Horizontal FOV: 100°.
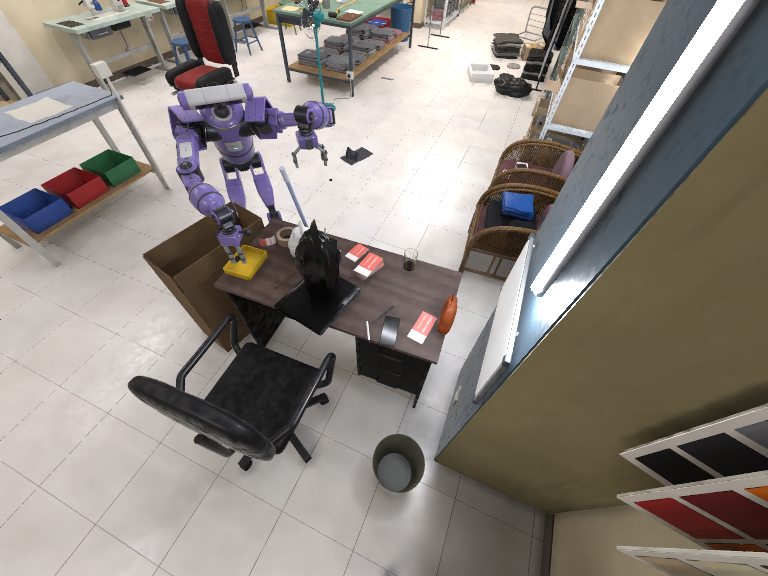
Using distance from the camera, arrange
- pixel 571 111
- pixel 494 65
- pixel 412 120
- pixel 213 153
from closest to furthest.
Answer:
pixel 571 111
pixel 213 153
pixel 412 120
pixel 494 65

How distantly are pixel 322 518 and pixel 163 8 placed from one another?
6390 mm

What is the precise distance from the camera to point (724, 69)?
1.212ft

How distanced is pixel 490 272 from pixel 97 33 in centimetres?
535.8

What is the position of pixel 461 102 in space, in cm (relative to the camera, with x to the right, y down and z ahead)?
(112.8, -270.0, 466.3)

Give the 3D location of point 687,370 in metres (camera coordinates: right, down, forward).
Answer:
(0.550, 0.150, 0.581)

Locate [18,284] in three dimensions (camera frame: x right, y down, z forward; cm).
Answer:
(-274.8, -2.6, 240.9)

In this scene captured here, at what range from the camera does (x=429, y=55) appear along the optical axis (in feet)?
19.10

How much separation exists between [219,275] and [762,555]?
6.505ft

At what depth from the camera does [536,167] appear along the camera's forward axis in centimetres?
300.3

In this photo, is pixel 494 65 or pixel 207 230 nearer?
pixel 207 230

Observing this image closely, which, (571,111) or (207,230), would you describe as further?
(571,111)

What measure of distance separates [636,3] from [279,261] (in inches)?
117.30

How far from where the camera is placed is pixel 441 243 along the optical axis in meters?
2.86

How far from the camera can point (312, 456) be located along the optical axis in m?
1.78

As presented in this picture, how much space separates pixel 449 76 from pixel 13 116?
5.26 m

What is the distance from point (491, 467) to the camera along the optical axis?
4.792ft

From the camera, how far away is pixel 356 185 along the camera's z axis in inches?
131.23

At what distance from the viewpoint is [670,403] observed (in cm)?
66.4

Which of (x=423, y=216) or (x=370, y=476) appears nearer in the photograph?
(x=370, y=476)

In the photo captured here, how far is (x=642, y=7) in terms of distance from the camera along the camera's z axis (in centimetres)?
221.6

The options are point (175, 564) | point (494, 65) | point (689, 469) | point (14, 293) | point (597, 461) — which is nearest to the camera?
point (689, 469)

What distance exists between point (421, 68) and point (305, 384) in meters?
5.78
